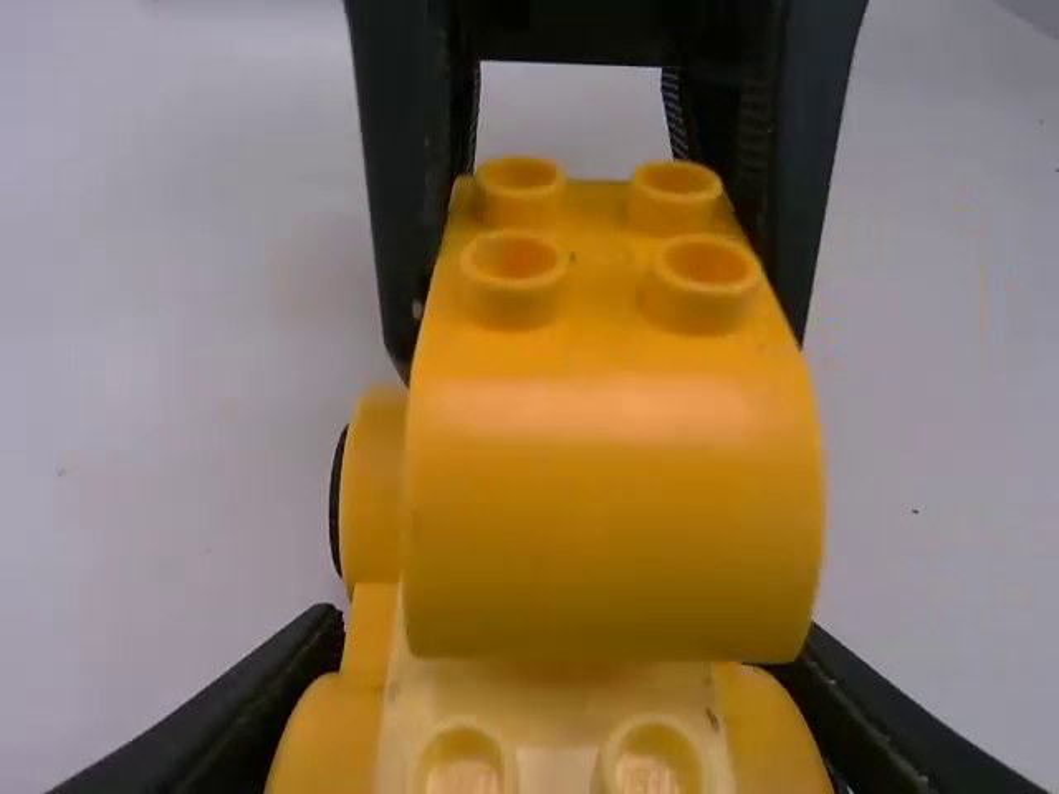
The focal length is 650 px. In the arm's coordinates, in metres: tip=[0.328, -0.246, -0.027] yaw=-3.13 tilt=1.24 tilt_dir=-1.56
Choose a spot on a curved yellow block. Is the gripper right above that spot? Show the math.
Curved yellow block: pixel (614, 516)
Going straight down, the gripper lands at: (547, 637)
Error right in the picture ≈ 0.006 m
Error up in the picture ≈ -0.013 m, ignoring height (the point only appears above the landing spot because of the viewpoint)
Picture right, in the arm's axes = (cos(yaw), sin(yaw)) = (cos(-3.13), sin(-3.13)) = (-1.000, -0.012)
Picture up, in the arm's axes = (-sin(yaw), cos(yaw)) = (0.012, -1.000)
Move = error right × picture right + error up × picture up = 0.006 × (-1.000, -0.012) + (-0.013) × (0.012, -1.000) = (-0.006, 0.013) m
Target = tip + move = (0.328, -0.246) + (-0.006, 0.013) = (0.322, -0.233) m
Length of the move = √((-0.006)² + 0.013²) = 0.014 m
Lined up (within 0.02 m)? 0.014 < 0.02, so yes
